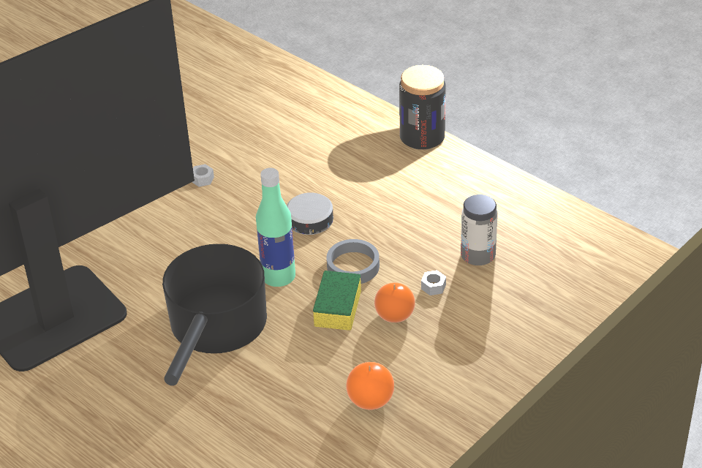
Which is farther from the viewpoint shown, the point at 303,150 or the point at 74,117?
the point at 303,150

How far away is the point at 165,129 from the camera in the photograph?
243.9cm

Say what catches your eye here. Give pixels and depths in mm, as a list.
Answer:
- pot (212, 292): 2542 mm
- jar (479, 229): 2513 mm

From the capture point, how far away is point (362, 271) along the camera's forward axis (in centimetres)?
254.0

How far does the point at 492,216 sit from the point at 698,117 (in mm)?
1526

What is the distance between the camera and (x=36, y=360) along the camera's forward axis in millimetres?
2425

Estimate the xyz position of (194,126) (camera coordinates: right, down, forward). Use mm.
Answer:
(-309, -214, 2903)

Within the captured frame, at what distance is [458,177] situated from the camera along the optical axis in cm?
276.0

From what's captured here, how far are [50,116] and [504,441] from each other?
2.806ft

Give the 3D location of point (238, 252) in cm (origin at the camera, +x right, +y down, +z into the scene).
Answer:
(-19.3, 3.2, 249.7)

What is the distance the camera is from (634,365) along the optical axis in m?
2.450

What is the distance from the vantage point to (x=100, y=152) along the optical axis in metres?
2.376

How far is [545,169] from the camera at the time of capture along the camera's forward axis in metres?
3.711

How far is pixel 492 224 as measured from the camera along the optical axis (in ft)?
8.250

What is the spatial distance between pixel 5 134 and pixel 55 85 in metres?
0.107

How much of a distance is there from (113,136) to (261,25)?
1.917 metres

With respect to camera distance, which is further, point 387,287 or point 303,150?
point 303,150

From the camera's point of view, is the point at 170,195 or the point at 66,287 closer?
the point at 66,287
